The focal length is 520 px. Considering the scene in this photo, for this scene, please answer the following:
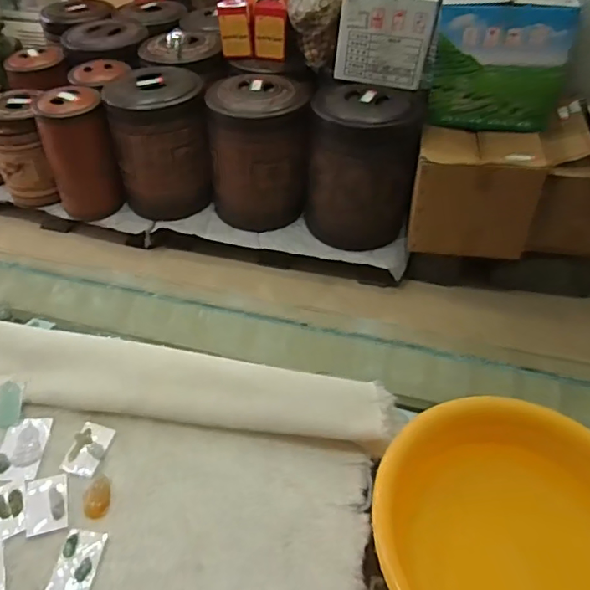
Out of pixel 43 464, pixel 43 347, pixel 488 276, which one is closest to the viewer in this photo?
pixel 43 464

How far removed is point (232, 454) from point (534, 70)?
1527mm

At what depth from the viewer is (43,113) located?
183.0cm

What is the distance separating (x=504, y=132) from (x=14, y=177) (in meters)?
1.93

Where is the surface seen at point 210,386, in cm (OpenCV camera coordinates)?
(-10.9, 11.1, 66.4)

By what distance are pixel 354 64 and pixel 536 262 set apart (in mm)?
1095

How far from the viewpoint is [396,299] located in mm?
2175

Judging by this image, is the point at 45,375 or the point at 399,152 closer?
the point at 45,375

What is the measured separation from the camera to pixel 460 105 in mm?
1771

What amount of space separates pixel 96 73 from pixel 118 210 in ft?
1.93

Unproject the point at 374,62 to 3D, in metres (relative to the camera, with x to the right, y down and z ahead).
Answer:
(0.278, -0.832, 1.781)

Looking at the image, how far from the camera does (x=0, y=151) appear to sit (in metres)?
2.02

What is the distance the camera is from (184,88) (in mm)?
1825

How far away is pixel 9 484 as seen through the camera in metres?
0.61

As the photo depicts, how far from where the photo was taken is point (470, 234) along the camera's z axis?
188.3 centimetres

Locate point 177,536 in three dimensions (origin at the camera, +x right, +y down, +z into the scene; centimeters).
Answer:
(-13.0, 25.9, 58.6)

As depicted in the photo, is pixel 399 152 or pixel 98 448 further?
pixel 399 152

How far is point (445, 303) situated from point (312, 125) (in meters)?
0.93

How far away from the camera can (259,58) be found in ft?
6.46

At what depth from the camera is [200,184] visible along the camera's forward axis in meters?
2.11

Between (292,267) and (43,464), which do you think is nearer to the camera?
(43,464)

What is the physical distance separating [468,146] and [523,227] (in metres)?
0.34

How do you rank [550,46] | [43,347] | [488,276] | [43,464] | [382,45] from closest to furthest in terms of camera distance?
[43,464], [43,347], [550,46], [382,45], [488,276]
